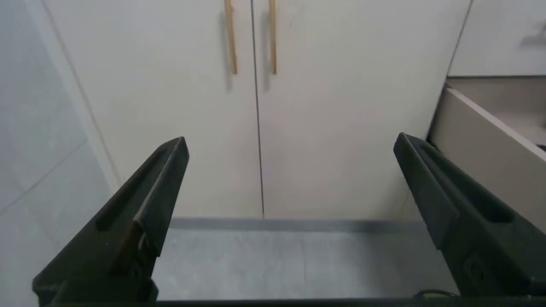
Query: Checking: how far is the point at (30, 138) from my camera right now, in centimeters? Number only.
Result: 55.4
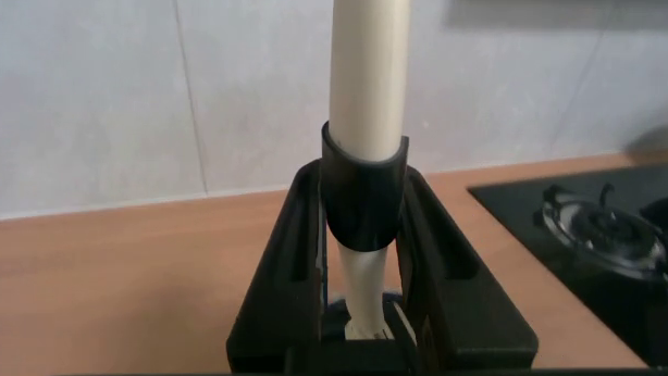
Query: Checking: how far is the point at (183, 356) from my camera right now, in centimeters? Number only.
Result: 37.5
